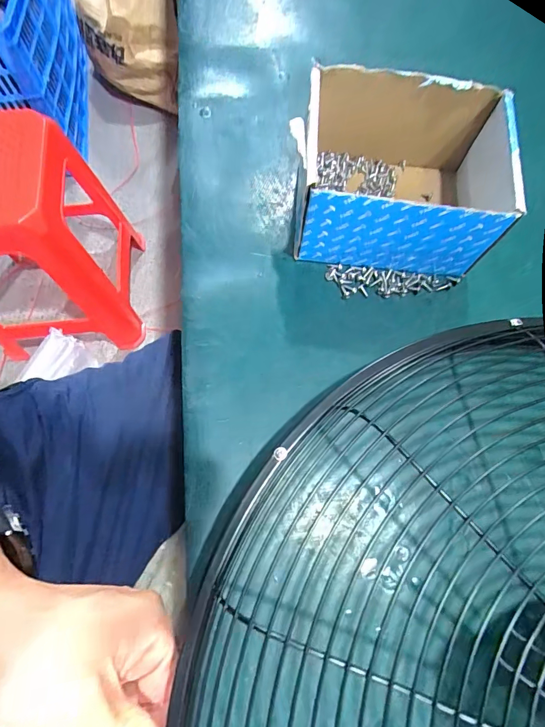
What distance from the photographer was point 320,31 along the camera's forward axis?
14.08 inches

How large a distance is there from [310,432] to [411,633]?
12.4 centimetres

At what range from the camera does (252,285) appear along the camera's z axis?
0.939 ft

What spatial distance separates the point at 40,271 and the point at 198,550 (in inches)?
43.53

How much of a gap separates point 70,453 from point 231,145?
0.311 metres

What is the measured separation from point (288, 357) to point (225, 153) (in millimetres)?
185

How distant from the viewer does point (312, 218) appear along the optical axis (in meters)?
0.249

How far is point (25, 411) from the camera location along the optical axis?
38.5cm

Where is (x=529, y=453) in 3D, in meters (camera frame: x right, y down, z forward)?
(0.170, 0.060, 0.259)

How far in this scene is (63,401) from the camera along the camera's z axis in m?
0.399

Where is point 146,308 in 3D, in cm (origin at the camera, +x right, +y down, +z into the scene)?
(-34.7, -15.2, 108.1)

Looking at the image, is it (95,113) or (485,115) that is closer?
(485,115)

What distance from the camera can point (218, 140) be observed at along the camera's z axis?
328 millimetres

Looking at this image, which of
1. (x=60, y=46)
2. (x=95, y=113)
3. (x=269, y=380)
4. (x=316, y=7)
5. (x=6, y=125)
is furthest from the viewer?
(x=95, y=113)

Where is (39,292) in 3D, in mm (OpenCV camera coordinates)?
(-644, -197, 1083)

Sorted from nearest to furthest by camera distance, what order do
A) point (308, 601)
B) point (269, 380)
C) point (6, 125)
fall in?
point (308, 601) < point (269, 380) < point (6, 125)

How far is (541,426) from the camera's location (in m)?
0.266

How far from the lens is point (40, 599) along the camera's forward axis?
186 mm

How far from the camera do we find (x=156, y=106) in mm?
1223

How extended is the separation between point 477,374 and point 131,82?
1.376 metres

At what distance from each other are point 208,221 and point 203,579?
0.251 m

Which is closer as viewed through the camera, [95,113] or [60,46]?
[60,46]

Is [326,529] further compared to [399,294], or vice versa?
[399,294]
